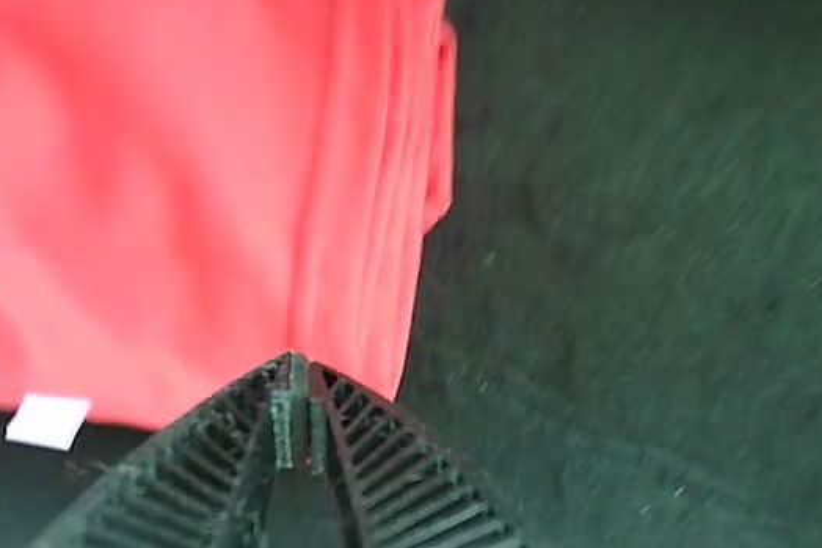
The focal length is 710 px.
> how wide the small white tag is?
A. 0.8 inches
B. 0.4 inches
A. 0.8 inches
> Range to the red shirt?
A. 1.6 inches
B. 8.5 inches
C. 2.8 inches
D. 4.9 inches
B. 8.5 inches
